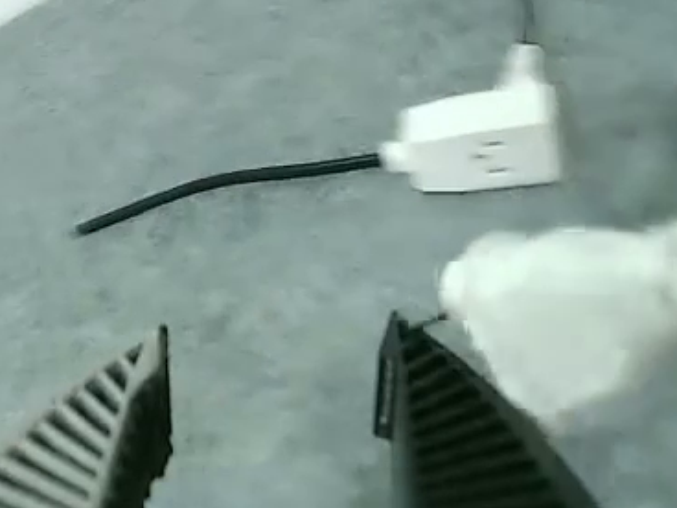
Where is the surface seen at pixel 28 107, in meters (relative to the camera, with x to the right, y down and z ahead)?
(-0.155, -0.073, 0.400)

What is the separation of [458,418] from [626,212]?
0.640 ft

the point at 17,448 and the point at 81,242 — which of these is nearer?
the point at 17,448

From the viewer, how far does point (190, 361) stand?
0.938 ft

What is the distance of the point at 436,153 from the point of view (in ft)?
0.947

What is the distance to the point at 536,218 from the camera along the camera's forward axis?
28.8cm

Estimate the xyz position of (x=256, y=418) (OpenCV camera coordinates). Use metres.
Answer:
(-0.026, 0.053, 0.267)

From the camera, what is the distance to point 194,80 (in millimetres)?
378

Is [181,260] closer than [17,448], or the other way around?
[17,448]

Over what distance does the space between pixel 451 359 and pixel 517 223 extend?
0.581ft

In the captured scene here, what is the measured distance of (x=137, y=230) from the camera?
0.329 meters

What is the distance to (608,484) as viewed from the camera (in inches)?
9.17

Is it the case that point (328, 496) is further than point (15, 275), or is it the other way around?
point (15, 275)

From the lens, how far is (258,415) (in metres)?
0.268

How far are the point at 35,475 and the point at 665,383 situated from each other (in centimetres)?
19.8

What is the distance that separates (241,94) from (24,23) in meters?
0.170

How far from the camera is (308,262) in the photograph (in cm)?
29.9

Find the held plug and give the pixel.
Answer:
(591,297)
